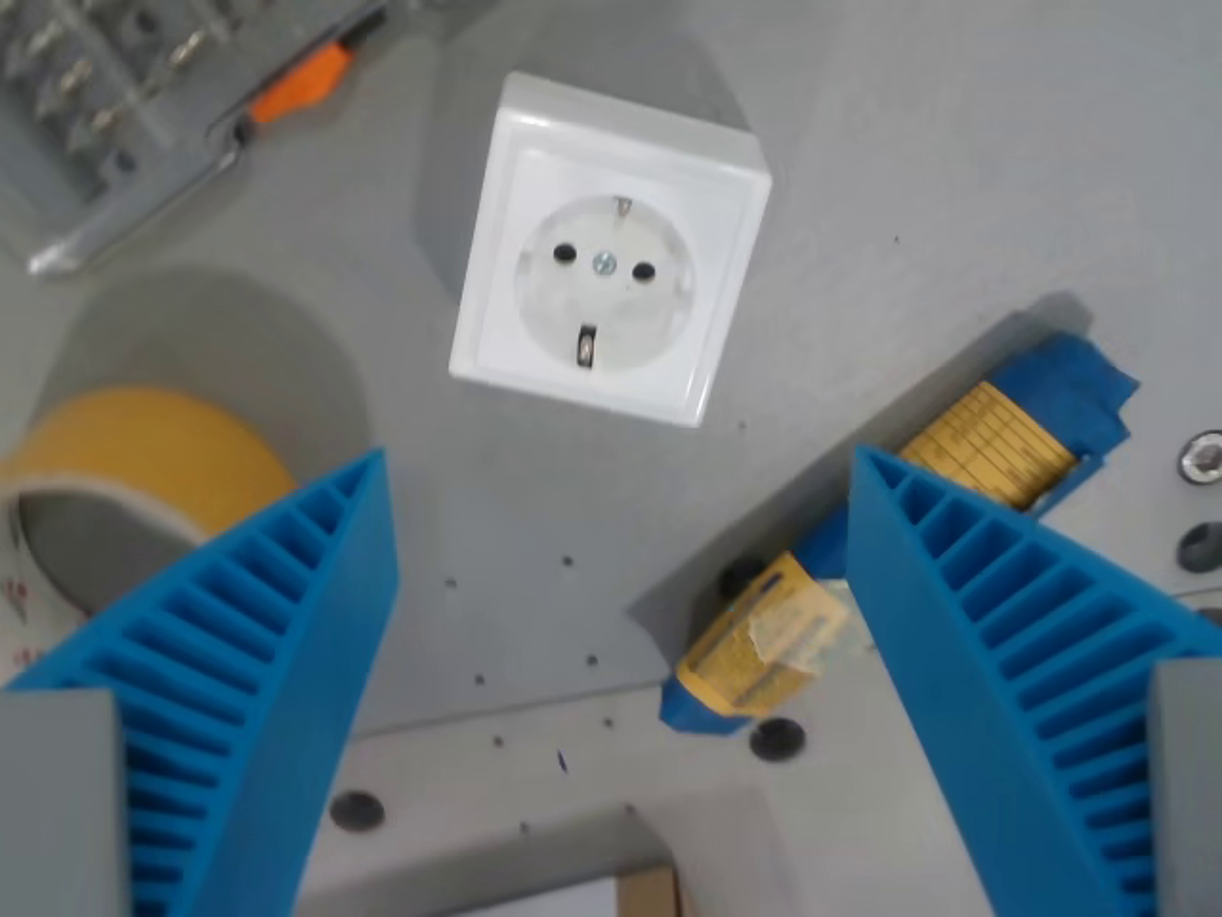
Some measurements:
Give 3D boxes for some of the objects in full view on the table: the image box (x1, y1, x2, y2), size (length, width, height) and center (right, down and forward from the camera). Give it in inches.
1. white power socket: [451, 75, 771, 426]; [2.4, 2.3, 2.0]; [-0.1, -2.0, 10.8] in

